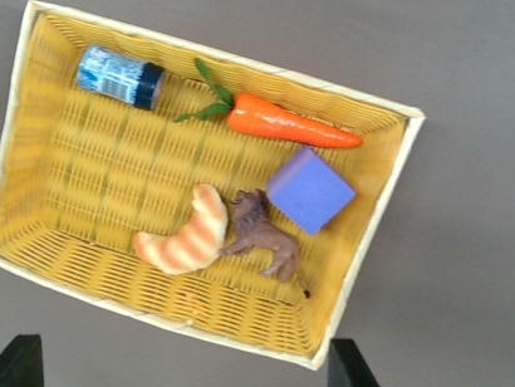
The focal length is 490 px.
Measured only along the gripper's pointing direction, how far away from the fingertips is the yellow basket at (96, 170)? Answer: 39.4 centimeters or so.
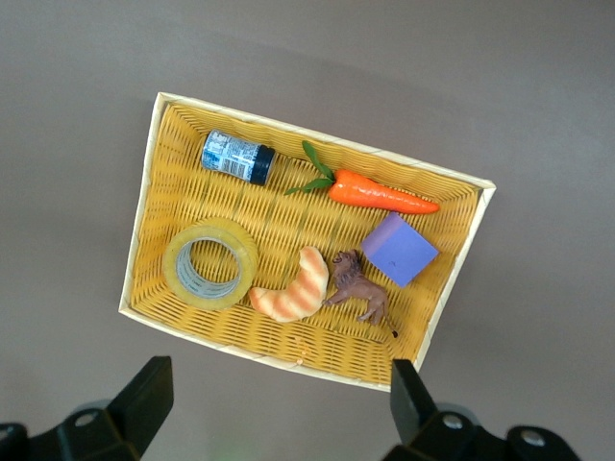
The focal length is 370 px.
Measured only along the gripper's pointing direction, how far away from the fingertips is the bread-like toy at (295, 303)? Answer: 31.3 centimeters or so.
